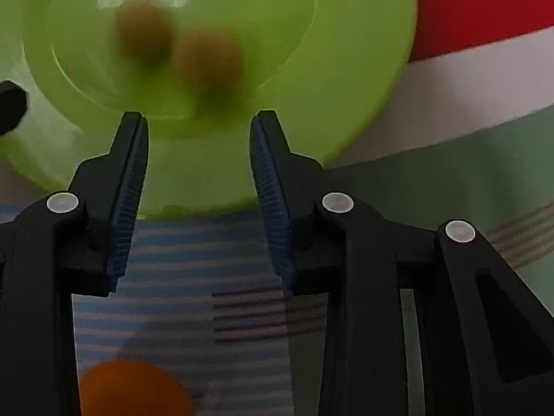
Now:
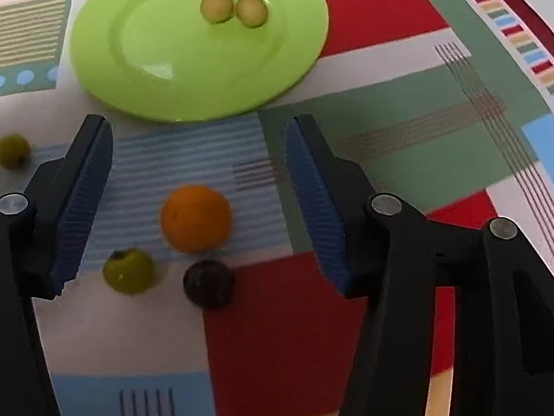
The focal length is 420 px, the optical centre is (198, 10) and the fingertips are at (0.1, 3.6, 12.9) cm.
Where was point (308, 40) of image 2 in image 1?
[386, 25]
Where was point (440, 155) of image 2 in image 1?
out of view
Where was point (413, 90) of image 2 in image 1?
[547, 143]
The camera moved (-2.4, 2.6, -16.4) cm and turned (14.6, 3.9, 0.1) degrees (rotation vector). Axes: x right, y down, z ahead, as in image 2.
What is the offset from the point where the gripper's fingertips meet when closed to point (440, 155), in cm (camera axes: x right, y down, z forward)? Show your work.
Same point in image 1: out of view, so can't triangulate
Depth: about 23.1 cm
Right of the camera: about 15.9 cm
Down from the camera: about 9.5 cm
From the fingertips = (right, down, depth) - fingertips = (15.9, 9.5, 23.1) - (0.1, 3.6, 12.9) = (15.8, 5.9, 10.2) cm
Between the fingers? no
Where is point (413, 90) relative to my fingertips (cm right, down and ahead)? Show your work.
Same point in image 1: (547, 143)
Lens distortion: too large to triangulate
Depth: about 27.6 cm
Right of the camera: about 15.8 cm
Down from the camera: about 5.9 cm
From the fingertips = (right, down, depth) - fingertips = (15.8, 5.9, 27.6) - (0.1, 3.6, 12.9) = (15.7, 2.3, 14.7) cm
Between the fingers? no
